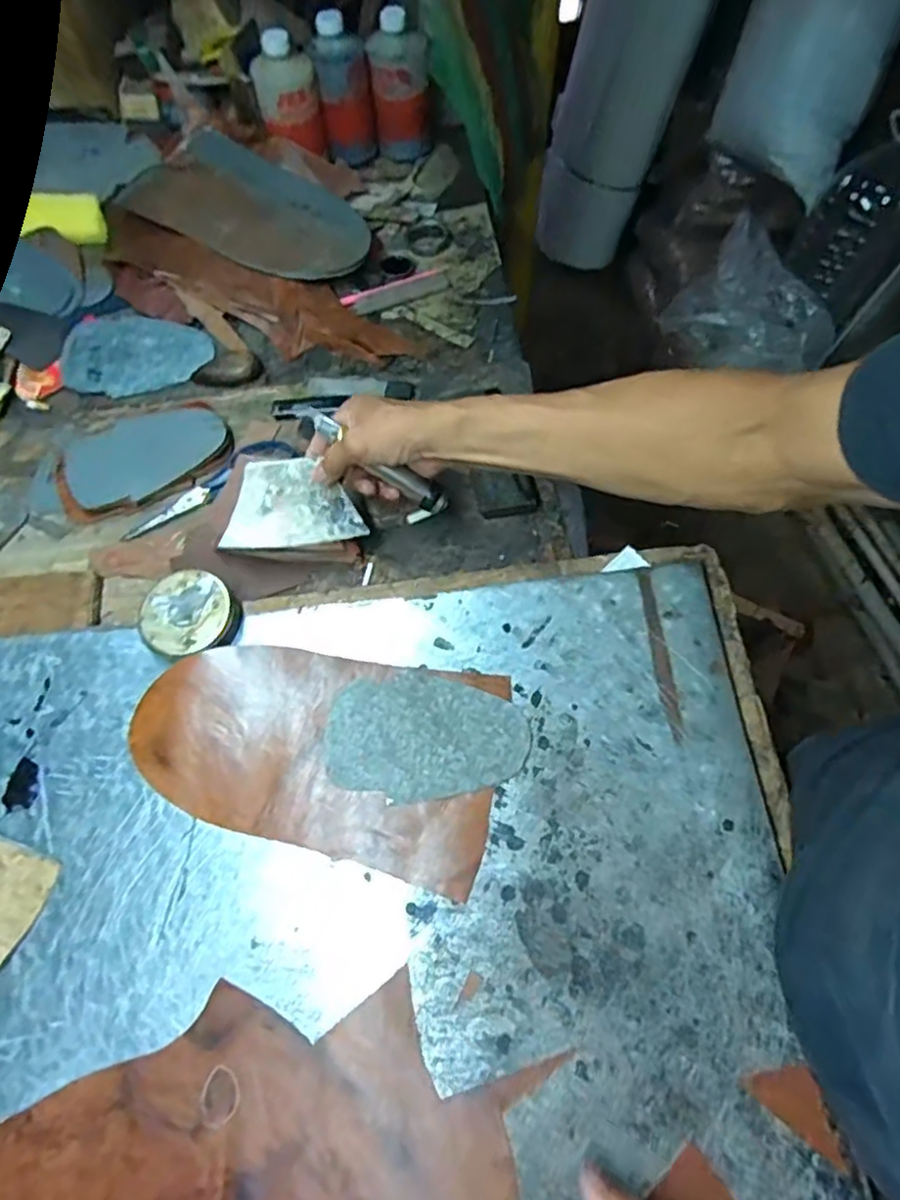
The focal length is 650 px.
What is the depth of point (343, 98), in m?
0.801
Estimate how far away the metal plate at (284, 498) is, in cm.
56.1
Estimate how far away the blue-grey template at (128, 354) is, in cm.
73.8
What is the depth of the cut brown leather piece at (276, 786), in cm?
49.5
